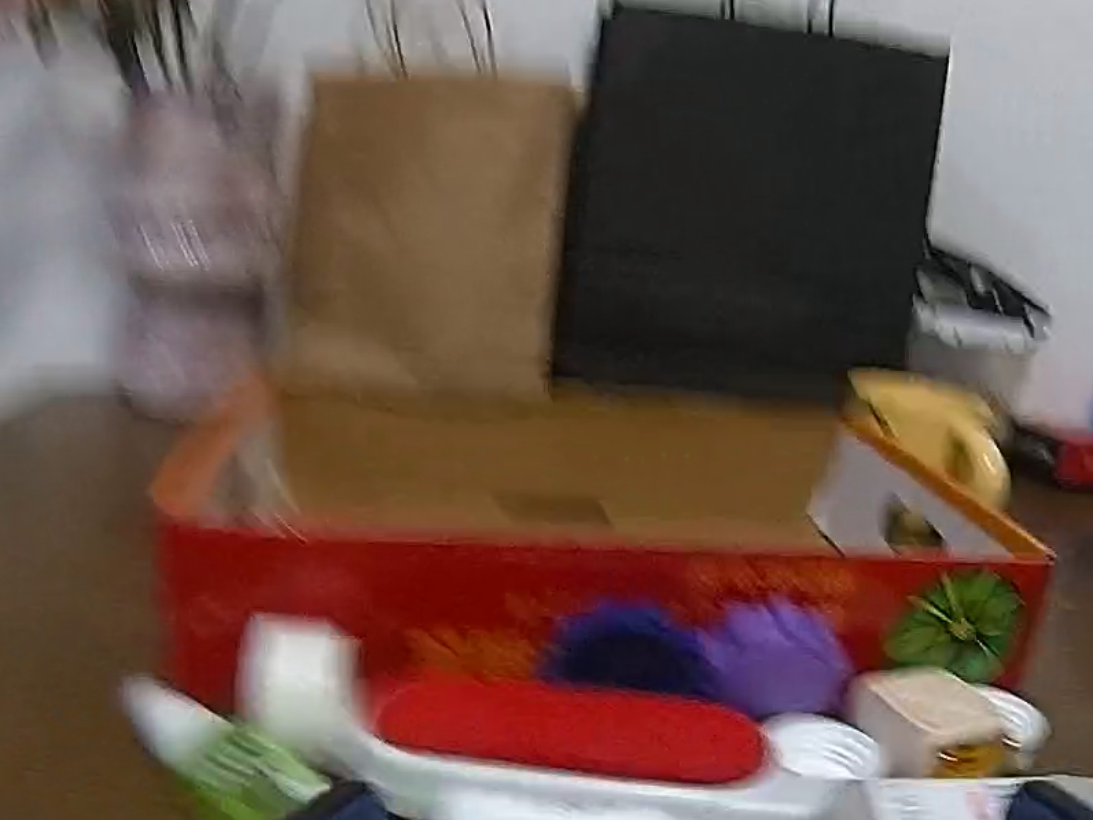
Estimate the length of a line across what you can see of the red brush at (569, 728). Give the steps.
Actual size ≈ 11.3 cm
Edges: (377, 709), (766, 749)
Size in the image = √((766 - 377)² + (749 - 709)²) = 391 px
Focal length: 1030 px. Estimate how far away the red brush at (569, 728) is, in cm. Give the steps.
Distance from the camera = focal length · actual size / size in the image = 1030 · 11.3 / 391 = 29.8 cm
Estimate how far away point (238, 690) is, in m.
0.32
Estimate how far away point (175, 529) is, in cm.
29.4
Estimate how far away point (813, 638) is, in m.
0.34
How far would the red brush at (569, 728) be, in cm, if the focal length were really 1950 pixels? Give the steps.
Distance from the camera = focal length · actual size / size in the image = 1950 · 11.3 / 391 = 56.4 cm
